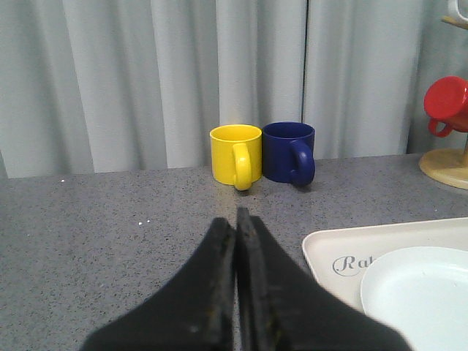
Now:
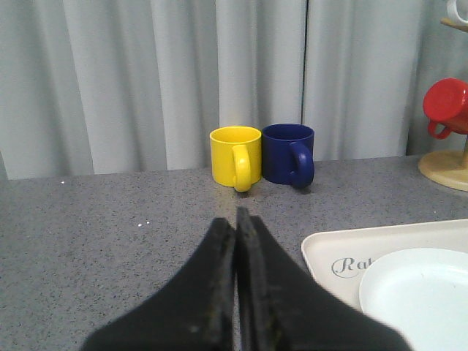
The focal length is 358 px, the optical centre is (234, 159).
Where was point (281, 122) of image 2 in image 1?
[281, 120]
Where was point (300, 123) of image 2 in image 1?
[301, 121]
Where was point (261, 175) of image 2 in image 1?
[261, 174]
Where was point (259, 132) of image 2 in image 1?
[260, 131]
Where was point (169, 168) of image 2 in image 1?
[169, 167]
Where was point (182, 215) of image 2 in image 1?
[182, 213]
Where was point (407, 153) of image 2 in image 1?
[408, 152]
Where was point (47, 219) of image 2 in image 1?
[48, 217]
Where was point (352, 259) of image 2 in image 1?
[353, 258]
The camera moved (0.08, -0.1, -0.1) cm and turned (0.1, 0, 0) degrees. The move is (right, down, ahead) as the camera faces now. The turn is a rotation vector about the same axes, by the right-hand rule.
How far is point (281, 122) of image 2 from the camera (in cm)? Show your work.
In image 1: (281, 120)
Lens distortion: small
With the camera's turn undone = (281, 120) rotated by (-0.1, 0, 0) degrees = (281, 121)
Disparity in y = 121 − 122 = -1 px, too small to triangulate
Estimated depth ≈ 65.6 cm
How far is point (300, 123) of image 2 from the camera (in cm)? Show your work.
In image 1: (301, 121)
Lens distortion: small
With the camera's turn undone = (301, 121) rotated by (-0.1, 0, 0) degrees = (301, 122)
Disparity in x = 301 − 300 = 1 px, too small to triangulate
Estimated depth ≈ 66.1 cm
